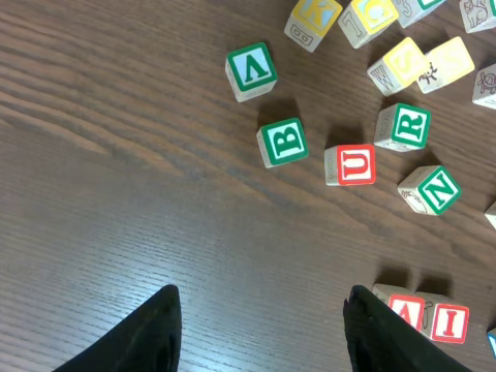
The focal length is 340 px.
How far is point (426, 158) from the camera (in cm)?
29.4
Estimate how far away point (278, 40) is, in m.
0.28
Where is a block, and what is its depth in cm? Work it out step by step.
Position in the image: (429, 189)
Edges: (411, 206), (450, 173)
Apparent size = sqrt((450 - 411)**2 + (206 - 173)**2) = 51 px
Physical size ~ 3.9 cm
Distance = focal length * physical size / apparent size = 340 * 3.9 / 51 = 26.0 cm
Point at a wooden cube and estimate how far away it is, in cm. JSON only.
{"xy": [312, 24], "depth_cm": 24.9}
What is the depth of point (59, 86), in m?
0.26
